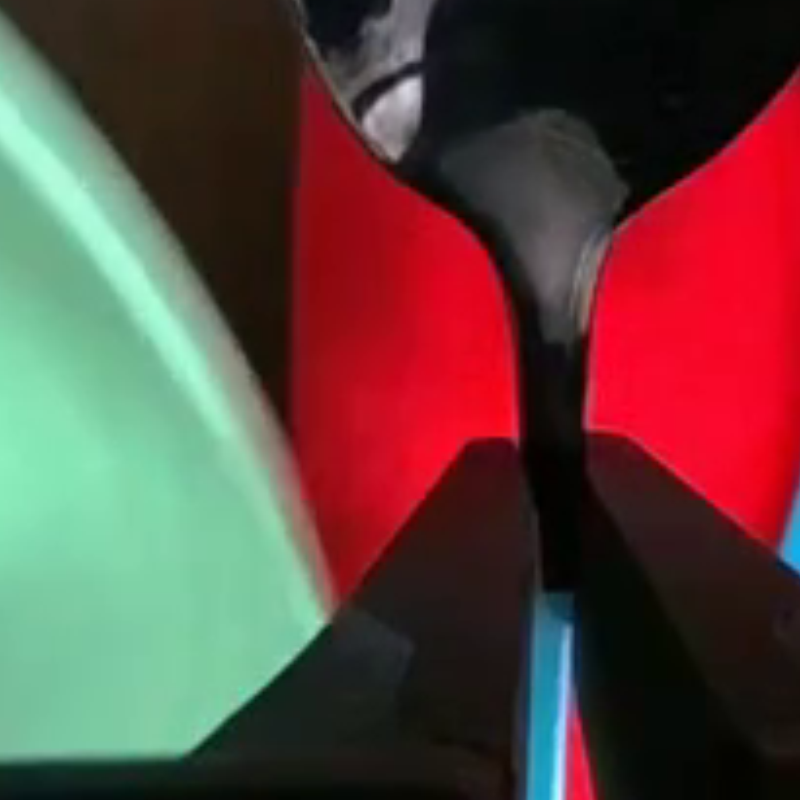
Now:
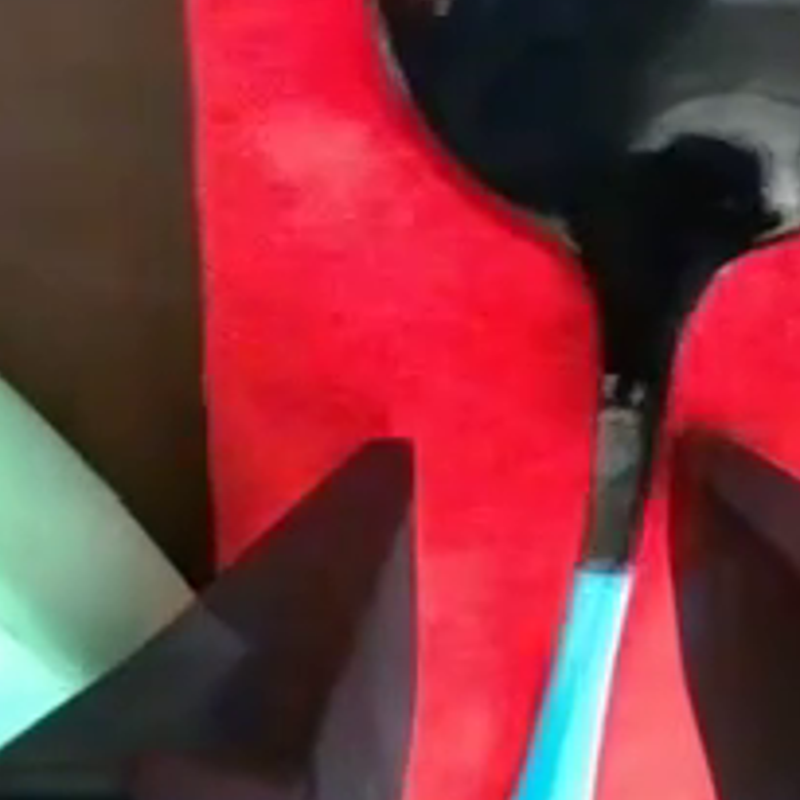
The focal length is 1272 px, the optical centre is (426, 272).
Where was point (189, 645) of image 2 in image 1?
on the gripper
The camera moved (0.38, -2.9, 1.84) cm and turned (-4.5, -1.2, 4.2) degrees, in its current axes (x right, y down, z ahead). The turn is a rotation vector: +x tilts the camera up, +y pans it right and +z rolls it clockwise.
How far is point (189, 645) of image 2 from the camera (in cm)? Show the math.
In image 1: it moves with the camera, so can't triangulate
Depth: about 6.8 cm
